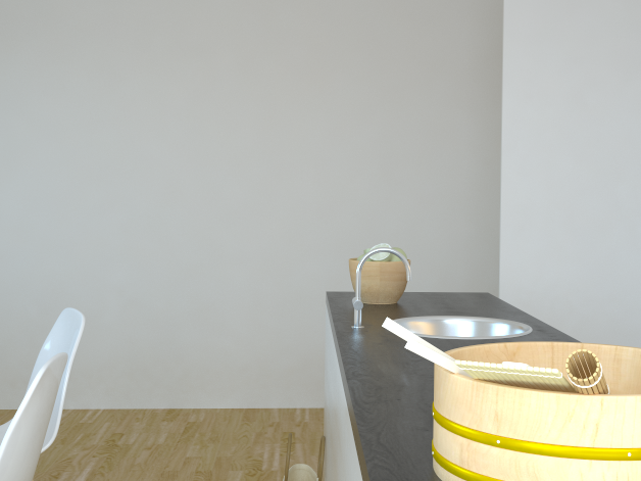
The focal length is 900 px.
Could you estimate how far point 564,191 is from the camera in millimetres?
4197

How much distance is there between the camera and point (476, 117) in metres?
5.53

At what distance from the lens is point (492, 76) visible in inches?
217

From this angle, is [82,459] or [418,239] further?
[418,239]

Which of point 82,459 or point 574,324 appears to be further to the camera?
point 82,459

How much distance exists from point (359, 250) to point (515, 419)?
4.53 meters

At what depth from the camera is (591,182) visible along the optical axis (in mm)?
4198

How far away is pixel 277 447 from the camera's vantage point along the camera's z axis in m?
4.74

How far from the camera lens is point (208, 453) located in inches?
182

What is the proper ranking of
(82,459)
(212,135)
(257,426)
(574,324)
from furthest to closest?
1. (212,135)
2. (257,426)
3. (82,459)
4. (574,324)

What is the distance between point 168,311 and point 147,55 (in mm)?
1549

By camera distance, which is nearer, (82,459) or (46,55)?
(82,459)

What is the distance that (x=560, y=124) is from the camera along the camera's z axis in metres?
4.18

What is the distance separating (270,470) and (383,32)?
2691mm

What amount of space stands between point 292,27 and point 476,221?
5.39 feet

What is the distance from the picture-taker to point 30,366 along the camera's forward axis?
18.2 feet

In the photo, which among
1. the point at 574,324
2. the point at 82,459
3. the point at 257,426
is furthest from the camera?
the point at 257,426

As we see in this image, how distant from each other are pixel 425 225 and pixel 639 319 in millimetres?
1649

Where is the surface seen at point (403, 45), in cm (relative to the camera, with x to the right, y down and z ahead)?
(51, -120, 549)

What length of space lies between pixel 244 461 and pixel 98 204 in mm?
1897

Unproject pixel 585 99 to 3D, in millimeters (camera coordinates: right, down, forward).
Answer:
(1255, -666, 4179)

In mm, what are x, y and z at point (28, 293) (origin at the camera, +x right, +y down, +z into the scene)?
(-1732, 310, 5532)

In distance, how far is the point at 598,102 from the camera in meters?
4.18
